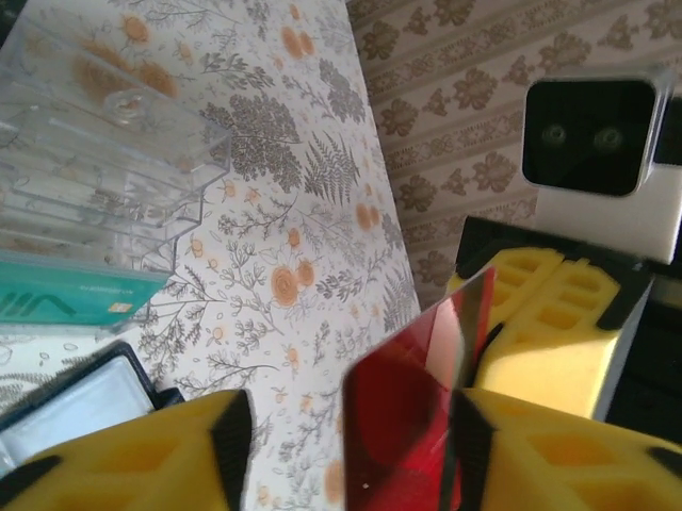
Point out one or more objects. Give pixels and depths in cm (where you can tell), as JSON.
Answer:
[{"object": "clear plastic stand", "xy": [97, 160]}, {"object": "teal card", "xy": [64, 299], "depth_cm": 19.5}]

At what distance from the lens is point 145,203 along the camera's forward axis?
284 mm

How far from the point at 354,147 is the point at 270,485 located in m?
0.442

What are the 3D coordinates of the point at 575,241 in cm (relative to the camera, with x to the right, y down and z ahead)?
(9.0, -0.6, 16.0)

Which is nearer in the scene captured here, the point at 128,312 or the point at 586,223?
the point at 586,223

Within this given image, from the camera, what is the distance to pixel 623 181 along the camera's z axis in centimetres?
14.4

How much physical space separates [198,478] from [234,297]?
0.286 m

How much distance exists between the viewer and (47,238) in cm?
22.6

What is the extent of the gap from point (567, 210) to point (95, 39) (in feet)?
1.004

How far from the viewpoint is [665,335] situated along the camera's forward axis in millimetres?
145

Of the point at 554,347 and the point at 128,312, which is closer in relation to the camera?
the point at 554,347

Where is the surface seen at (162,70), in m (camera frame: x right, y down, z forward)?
(-0.142, -0.144, 0.320)

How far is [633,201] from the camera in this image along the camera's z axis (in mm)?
147

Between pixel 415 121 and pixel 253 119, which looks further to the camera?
pixel 415 121

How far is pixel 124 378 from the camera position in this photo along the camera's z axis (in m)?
0.239

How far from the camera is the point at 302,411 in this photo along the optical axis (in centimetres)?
38.7

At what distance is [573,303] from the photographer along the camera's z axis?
0.401 ft

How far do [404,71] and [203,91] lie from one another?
47.6 cm
